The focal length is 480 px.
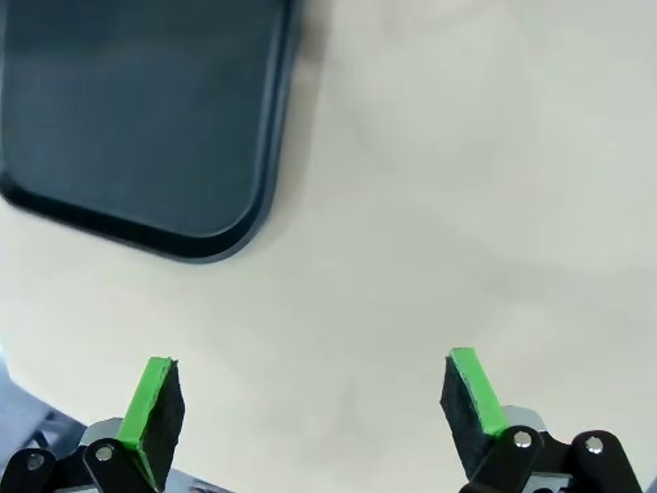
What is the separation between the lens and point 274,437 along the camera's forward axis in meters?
0.332

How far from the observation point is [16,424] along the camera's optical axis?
1.994 m

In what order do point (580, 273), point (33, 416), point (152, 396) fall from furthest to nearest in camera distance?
point (33, 416) > point (580, 273) > point (152, 396)

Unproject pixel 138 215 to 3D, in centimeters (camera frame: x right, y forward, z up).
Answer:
(-12.6, 29.8, 2.0)

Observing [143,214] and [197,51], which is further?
[143,214]

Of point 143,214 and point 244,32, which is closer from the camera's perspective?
point 244,32

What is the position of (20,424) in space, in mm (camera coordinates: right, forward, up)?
(-1586, 1978, -937)

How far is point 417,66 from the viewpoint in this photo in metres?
0.230

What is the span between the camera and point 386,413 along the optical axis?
0.985 feet

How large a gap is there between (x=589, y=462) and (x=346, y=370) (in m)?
0.218

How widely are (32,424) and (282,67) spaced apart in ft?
8.026

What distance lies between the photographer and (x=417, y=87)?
233 millimetres

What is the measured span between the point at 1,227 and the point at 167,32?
241 mm

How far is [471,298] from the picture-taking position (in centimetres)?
26.1

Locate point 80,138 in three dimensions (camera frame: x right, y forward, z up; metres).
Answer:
(-0.171, 0.292, 0.074)

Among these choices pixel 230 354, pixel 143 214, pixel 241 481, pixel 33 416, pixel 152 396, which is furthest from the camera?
pixel 33 416

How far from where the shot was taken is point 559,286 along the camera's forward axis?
245 mm

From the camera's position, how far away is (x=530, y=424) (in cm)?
10.6

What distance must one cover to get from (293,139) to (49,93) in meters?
0.191

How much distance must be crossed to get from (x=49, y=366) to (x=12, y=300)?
7.1 centimetres

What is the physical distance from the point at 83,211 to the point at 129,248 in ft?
0.144

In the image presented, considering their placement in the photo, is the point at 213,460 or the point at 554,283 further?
the point at 213,460

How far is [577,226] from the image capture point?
0.232 meters
